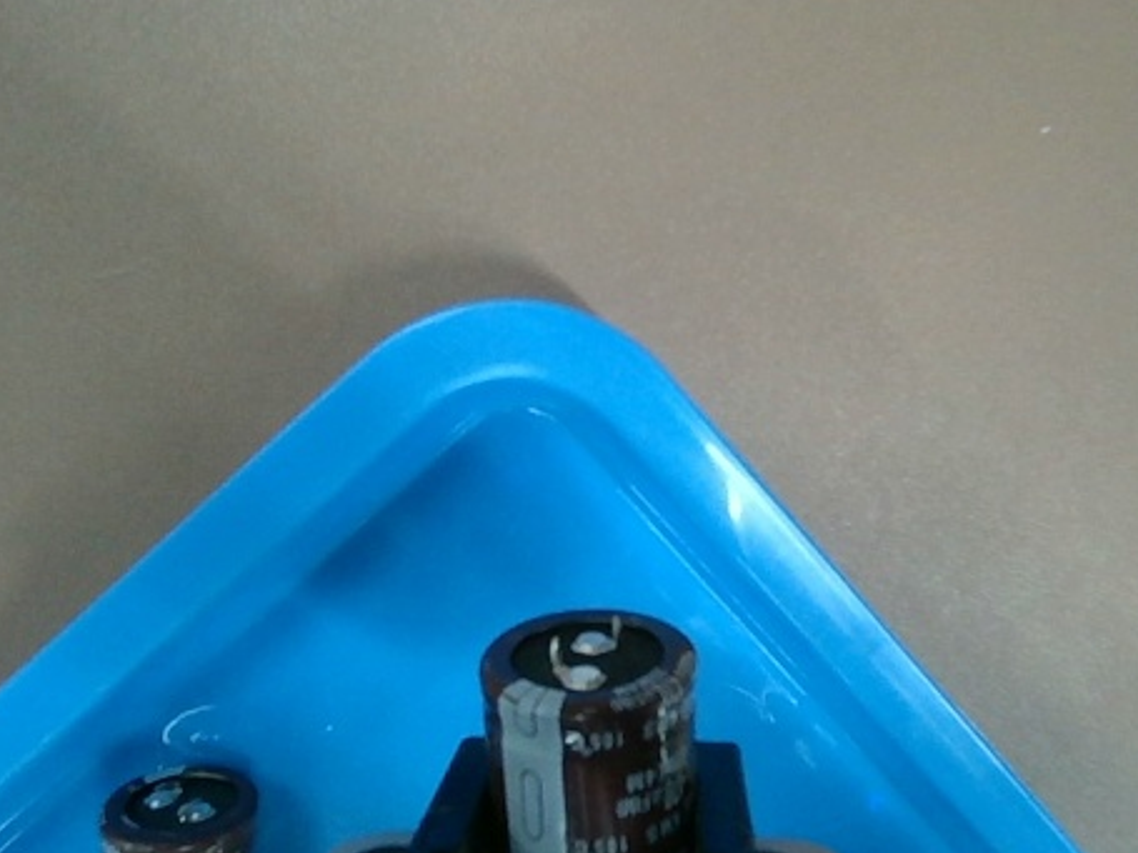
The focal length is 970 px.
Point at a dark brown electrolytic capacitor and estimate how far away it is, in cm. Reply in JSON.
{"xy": [596, 806], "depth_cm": 12.6}
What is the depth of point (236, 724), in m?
0.207
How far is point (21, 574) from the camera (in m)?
0.197
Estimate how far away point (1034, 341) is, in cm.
20.9
